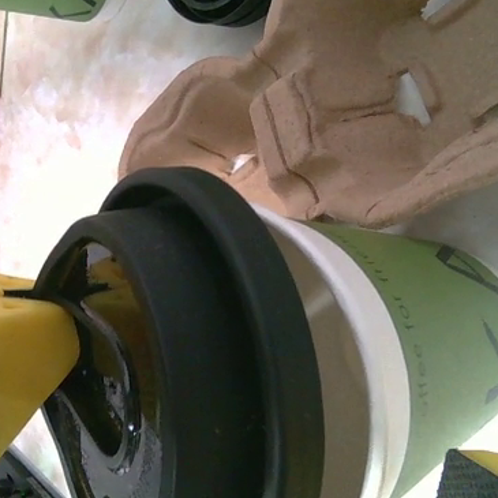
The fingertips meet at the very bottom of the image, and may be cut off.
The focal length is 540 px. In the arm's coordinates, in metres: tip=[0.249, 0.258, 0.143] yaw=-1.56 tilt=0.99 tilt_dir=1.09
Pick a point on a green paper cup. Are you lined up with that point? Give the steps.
Green paper cup: at (425, 337)
Going straight down, the gripper lands at: (182, 477)
Error right in the picture ≈ 0.017 m
Error up in the picture ≈ 0.022 m
Picture right, in the arm's axes = (cos(yaw), sin(yaw)) = (cos(-1.56), sin(-1.56)) = (0.011, -1.000)
Picture up, in the arm's axes = (-sin(yaw), cos(yaw)) = (1.000, 0.011)
Move = error right · picture right + error up · picture up = 0.017 · (0.011, -1.000) + 0.022 · (1.000, 0.011) = (0.022, -0.017) m
Target = tip + move = (0.249, 0.258) + (0.022, -0.017) = (0.271, 0.241) m
Distance to move = √(0.022² + (-0.017)²) = 0.028 m
Lined up (within 0.02 m)? 0.028 ≥ 0.02, so no
